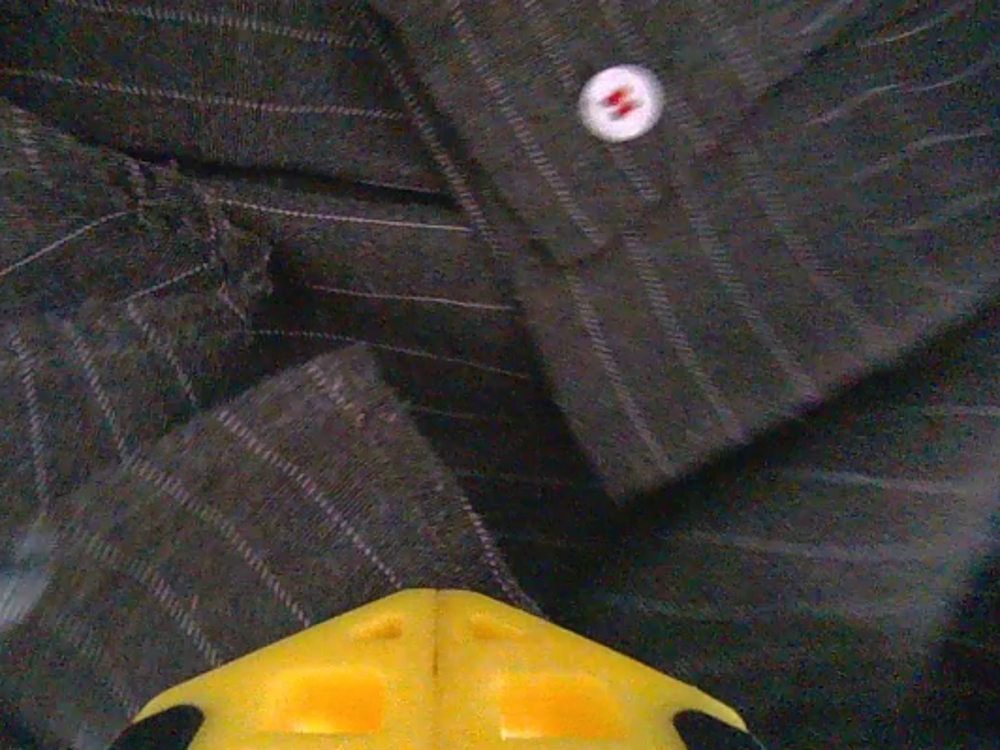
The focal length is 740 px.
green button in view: no
